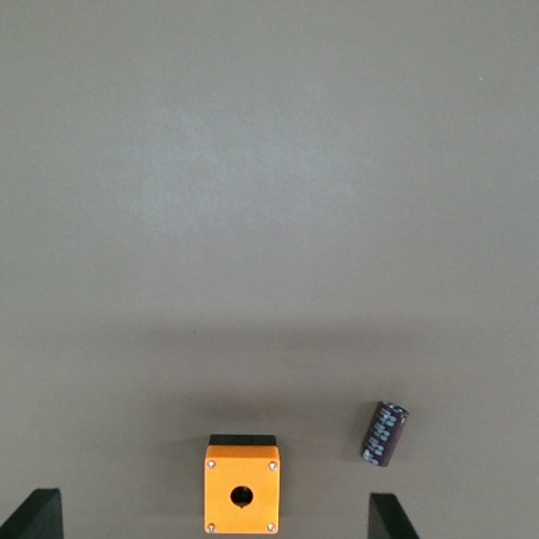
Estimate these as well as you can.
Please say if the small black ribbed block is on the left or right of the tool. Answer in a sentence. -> The small black ribbed block is positioned to the gripper's right.
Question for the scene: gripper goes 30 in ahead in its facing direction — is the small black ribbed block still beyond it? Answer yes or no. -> No.
